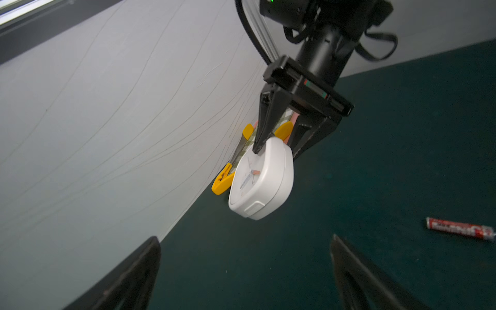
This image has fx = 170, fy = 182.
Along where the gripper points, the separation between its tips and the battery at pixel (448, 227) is 78 mm.
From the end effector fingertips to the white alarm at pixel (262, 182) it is 63 mm.
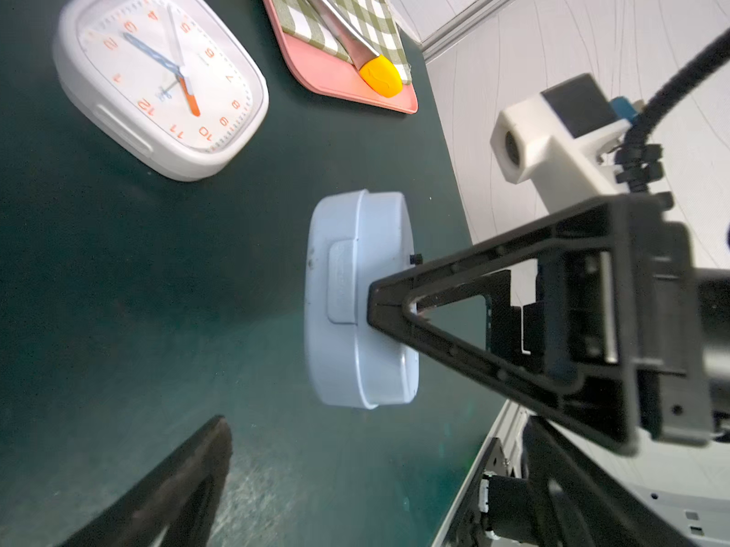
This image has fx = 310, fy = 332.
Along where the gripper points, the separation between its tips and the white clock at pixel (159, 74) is 121 mm.
